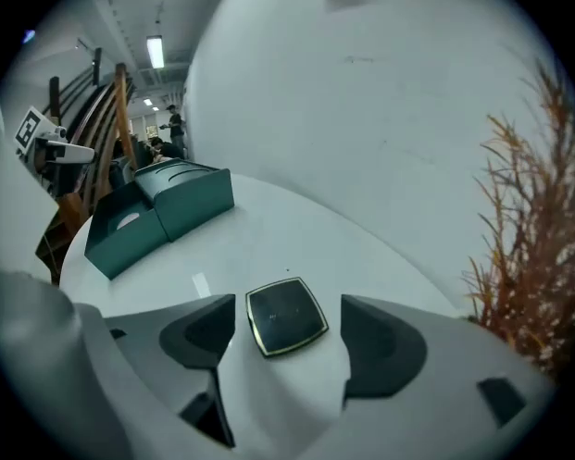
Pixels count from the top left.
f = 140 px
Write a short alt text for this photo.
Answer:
Gripper jaws on either side of a small dark square item on a white table.
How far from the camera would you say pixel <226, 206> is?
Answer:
27.0cm
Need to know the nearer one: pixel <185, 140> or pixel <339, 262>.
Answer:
pixel <339, 262>
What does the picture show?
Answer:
A gripper is poised around a dark, square object with a shiny rim on a white surface, with a green box and a reddish-brown plant nearby.
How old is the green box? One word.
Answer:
Unknown
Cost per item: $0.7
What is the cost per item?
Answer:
The cost per item is $0.7.
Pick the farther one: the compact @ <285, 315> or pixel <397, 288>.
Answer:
pixel <397, 288>
